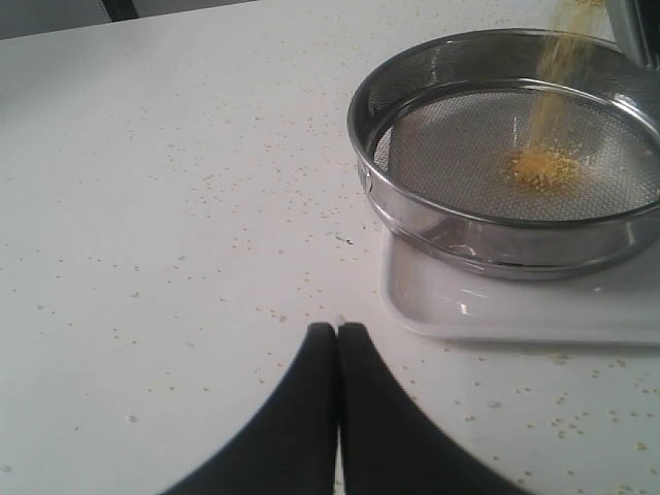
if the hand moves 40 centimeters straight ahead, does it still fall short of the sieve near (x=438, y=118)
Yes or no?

No

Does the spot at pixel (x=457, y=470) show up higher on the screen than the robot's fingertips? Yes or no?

No.

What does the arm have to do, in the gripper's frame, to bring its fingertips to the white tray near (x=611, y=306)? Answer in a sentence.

Shift 14.3 centimeters to the right, 6.0 centimeters down and 13.1 centimeters forward.

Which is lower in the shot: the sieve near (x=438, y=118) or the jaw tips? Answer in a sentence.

In the shot, the jaw tips appear lower than the sieve near (x=438, y=118).

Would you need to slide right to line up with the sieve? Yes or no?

Yes

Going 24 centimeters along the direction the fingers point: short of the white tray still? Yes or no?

No

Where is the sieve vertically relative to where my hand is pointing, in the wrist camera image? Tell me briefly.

Around 1.4 centimeters up, I think.

